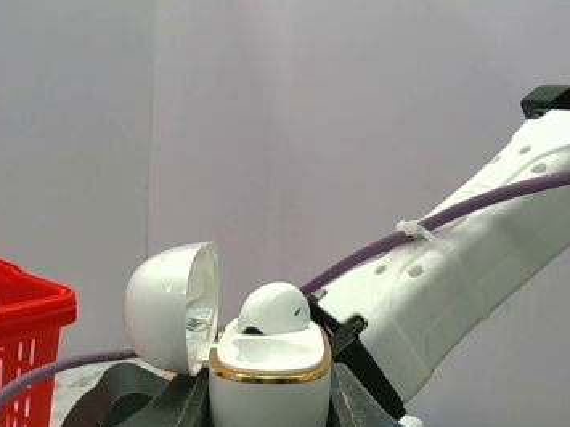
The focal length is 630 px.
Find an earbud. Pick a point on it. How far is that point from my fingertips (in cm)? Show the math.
Where the fingertips would meet: at (270, 374), depth: about 14.9 cm
Earbud: at (276, 309), depth: about 13.0 cm
Forward = object depth - fingertip depth = 13.0 - 14.9 = -1.9 cm
Right of the fingertips: about 0.1 cm
Down from the fingertips: about -1.6 cm
Distance = sqrt(forward^2 + right^2 + down^2) = sqrt((-1.9)^2 + 0.1^2 + (-1.6)^2) = 2.5 cm
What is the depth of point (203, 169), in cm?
98.7
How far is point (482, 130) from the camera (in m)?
0.766
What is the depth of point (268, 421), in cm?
10.9
